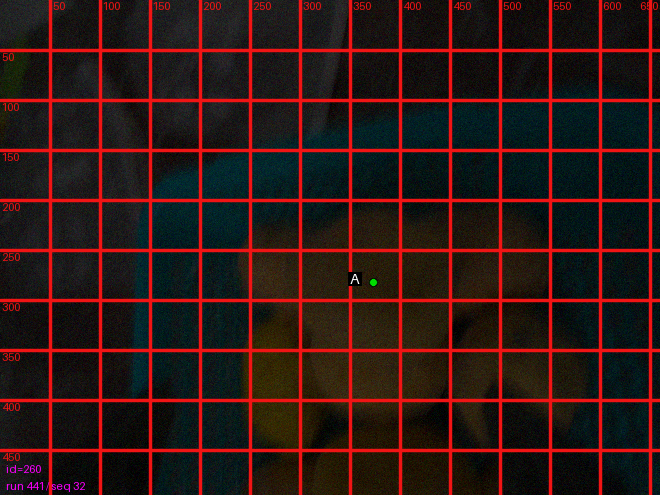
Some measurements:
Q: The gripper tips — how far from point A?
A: 5.4 cm
